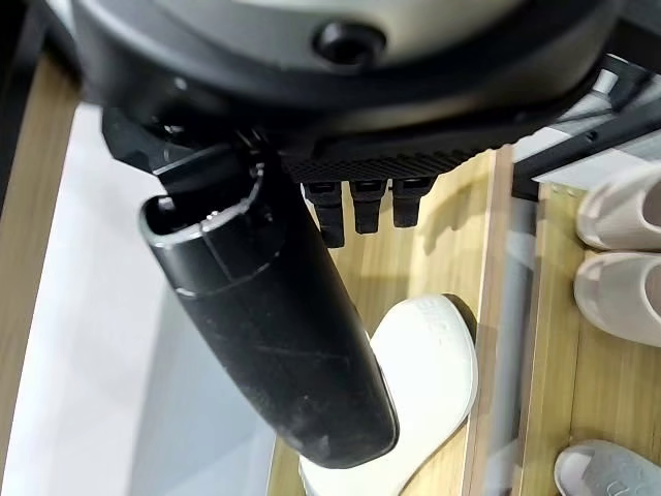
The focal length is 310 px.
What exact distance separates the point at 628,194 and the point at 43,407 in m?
0.760

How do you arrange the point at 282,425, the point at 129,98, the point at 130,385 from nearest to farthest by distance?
the point at 129,98, the point at 282,425, the point at 130,385

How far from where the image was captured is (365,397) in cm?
8.2

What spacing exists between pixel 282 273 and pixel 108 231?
1.395 feet

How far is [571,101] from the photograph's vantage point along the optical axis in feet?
0.176

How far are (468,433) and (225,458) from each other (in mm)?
348

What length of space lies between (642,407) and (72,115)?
0.677 metres

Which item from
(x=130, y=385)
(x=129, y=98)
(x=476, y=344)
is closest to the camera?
(x=129, y=98)

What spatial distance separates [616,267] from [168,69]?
0.532 meters

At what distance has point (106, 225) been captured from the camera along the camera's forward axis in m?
0.391

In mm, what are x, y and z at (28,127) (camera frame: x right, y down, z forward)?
(-204, -87, 209)

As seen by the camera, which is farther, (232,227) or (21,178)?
(21,178)

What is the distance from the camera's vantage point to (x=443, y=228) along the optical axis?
217 millimetres

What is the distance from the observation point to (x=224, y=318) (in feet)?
0.204

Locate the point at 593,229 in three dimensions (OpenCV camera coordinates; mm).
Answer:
(378, -40, 452)

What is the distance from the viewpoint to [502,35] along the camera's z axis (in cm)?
4.2

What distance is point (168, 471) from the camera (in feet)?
1.264

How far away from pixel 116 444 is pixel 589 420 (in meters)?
0.634

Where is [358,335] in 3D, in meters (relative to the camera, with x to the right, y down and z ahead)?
(0.007, 0.020, 0.079)

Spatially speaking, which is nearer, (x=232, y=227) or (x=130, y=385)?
(x=232, y=227)

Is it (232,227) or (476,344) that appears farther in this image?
(476,344)

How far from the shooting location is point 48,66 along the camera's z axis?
0.714 feet

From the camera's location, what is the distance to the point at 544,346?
0.472m
